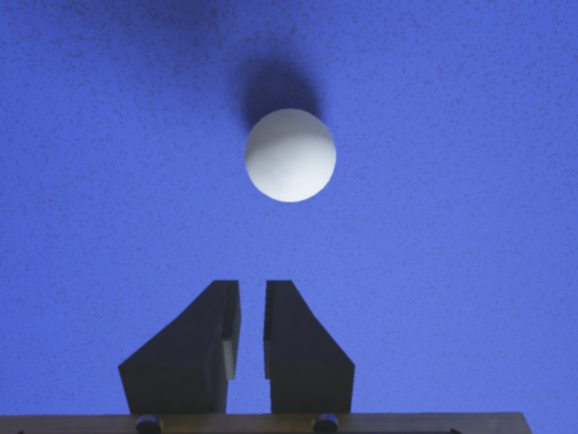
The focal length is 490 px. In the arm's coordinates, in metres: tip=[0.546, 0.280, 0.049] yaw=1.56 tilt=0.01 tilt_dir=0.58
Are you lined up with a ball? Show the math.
Ball: pixel (290, 155)
Spot straight below the gripper: (261, 194)
Error right in the picture: about 0.012 m
Error up in the picture: about 0.030 m
Picture right, in the arm's axes = (cos(yaw), sin(yaw)) = (cos(1.56), sin(1.56)) = (0.011, 1.000)
Picture up, in the arm's axes = (-sin(yaw), cos(yaw)) = (-1.000, 0.011)
Move = error right * picture right + error up * picture up = 0.012 * (0.011, 1.000) + 0.030 * (-1.000, 0.011) = (-0.030, 0.012) m
Target = tip + move = (0.546, 0.280) + (-0.030, 0.012) = (0.516, 0.292) m
Distance to move = sqrt((-0.030)^2 + 0.012^2) = 0.032 m
Lined up (within 0.02 m)? 0.032 >= 0.02, so no
